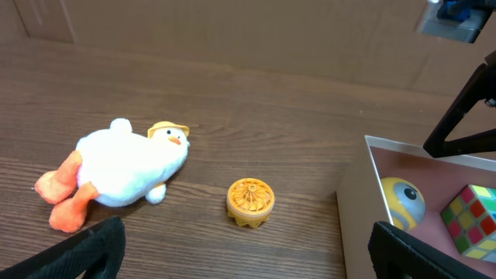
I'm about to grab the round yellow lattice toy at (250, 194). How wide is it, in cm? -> 4.9 cm or so.
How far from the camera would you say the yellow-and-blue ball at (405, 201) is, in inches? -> About 9.9 in.
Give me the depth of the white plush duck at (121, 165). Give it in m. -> 0.235 m or so.
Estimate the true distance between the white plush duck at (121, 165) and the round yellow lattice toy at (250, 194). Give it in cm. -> My estimate is 13.2 cm.
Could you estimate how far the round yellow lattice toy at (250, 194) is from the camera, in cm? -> About 27.4 cm from the camera.
